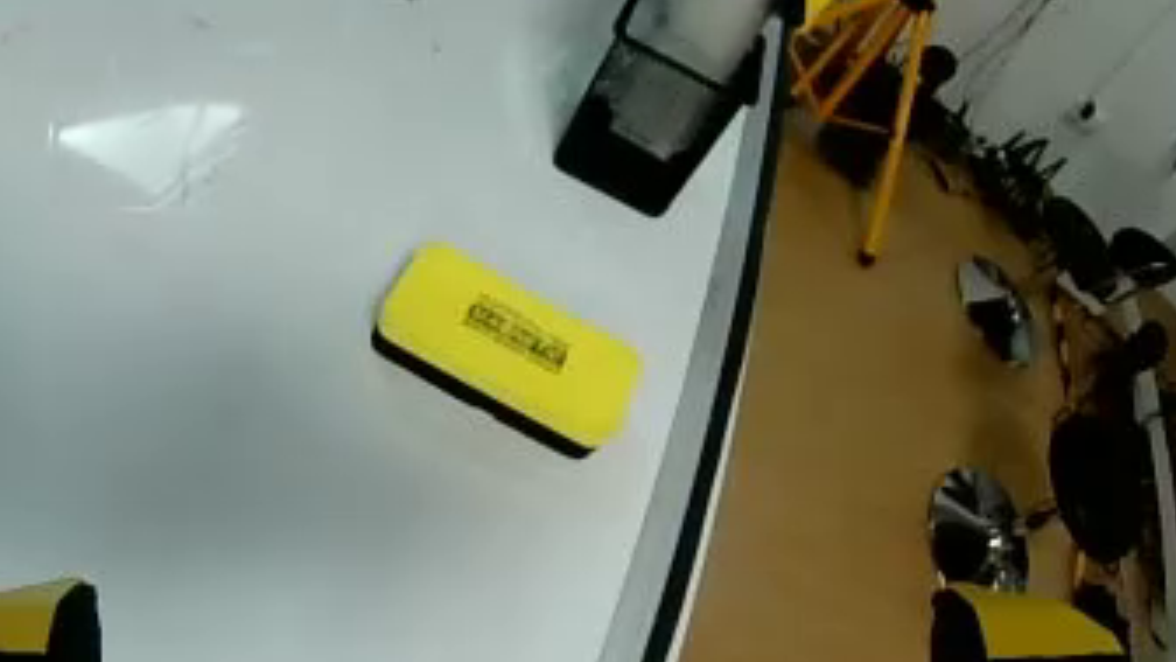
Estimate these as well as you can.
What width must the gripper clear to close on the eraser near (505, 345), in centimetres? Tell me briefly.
The real-world width of the eraser near (505, 345) is close to 5.4 cm.
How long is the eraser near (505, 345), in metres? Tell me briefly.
The longest side of the eraser near (505, 345) is approximately 0.113 m.
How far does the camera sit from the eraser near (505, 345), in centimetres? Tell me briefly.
In this image, the depth of the eraser near (505, 345) is roughly 30.8 cm.
